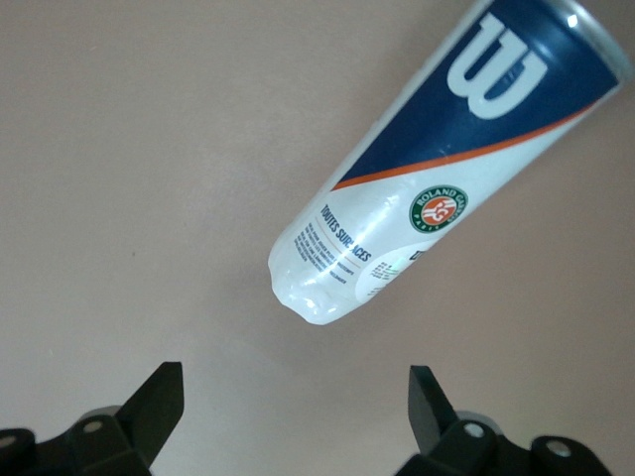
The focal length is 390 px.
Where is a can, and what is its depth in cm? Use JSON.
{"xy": [523, 68], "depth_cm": 15.3}
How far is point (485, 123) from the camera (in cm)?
16.6
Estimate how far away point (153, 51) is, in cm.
25.2
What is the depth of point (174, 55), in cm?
25.0
